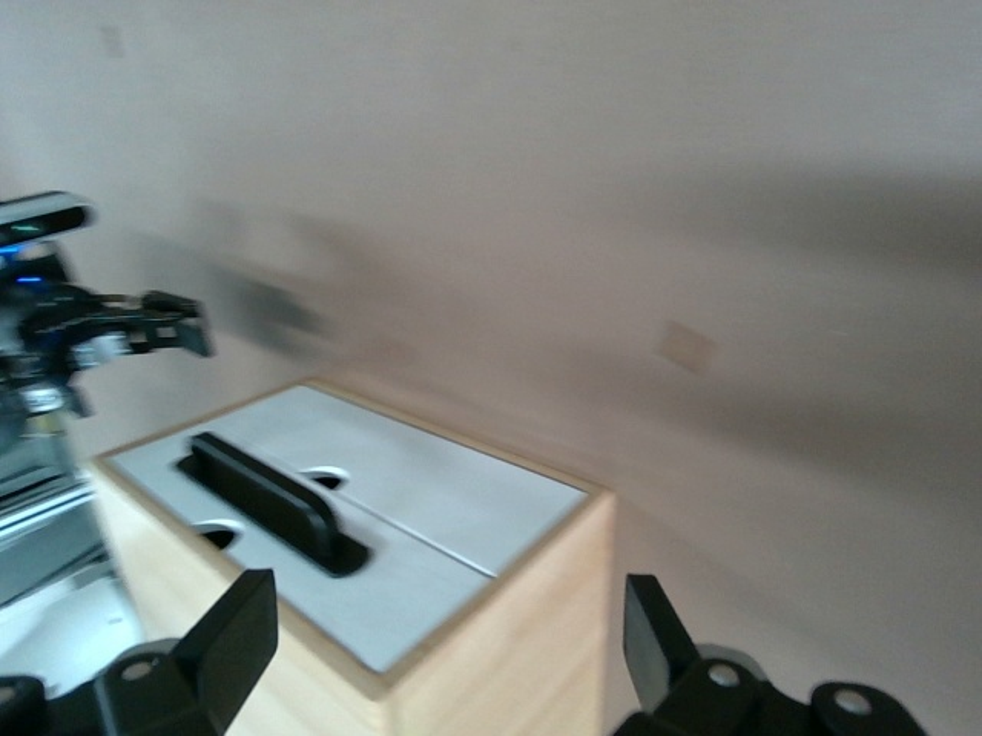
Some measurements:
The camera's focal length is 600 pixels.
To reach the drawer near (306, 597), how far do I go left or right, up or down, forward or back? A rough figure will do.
My fingers reach the drawer near (306, 597) once I move 9 cm to the left, 8 cm down and 14 cm forward.
